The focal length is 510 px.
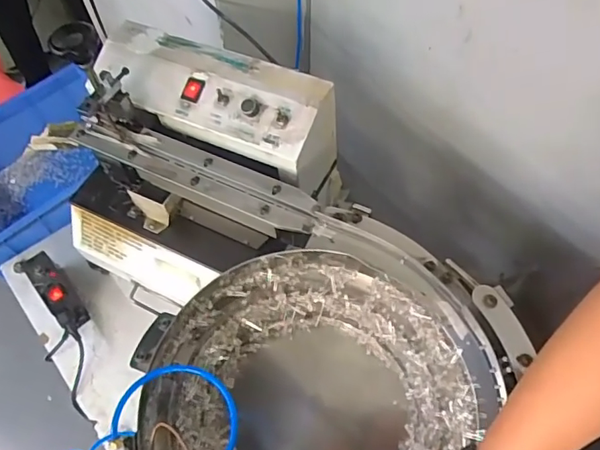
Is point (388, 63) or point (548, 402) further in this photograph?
point (388, 63)

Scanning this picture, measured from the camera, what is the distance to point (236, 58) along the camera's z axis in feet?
2.231

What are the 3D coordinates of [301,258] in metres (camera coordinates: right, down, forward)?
(0.002, 0.039, 0.600)

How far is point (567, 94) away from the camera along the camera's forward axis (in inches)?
27.14

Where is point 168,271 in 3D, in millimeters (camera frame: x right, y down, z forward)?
(-194, 69, 758)

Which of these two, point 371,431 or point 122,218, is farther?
point 122,218

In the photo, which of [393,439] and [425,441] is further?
[393,439]

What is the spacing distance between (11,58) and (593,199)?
1476 mm

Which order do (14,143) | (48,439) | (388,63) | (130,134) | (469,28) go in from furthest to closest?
(48,439) > (14,143) > (388,63) > (469,28) > (130,134)

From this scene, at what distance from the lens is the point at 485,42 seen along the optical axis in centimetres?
74.1

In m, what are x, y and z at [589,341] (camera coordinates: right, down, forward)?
(0.200, 0.080, 0.355)

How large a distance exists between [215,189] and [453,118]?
0.433 meters

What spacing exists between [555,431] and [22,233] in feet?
2.844

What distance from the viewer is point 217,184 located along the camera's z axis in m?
0.641

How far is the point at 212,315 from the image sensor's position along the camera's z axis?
568 mm

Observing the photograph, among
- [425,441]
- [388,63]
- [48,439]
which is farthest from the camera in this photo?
[48,439]

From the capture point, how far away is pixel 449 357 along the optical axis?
1.803 feet

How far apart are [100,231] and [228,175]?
26.1 centimetres

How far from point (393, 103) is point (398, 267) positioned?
1.443 ft

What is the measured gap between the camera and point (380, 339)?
0.607 m

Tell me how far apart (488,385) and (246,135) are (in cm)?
40.3

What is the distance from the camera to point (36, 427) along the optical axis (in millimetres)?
1250

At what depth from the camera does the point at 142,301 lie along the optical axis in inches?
31.97
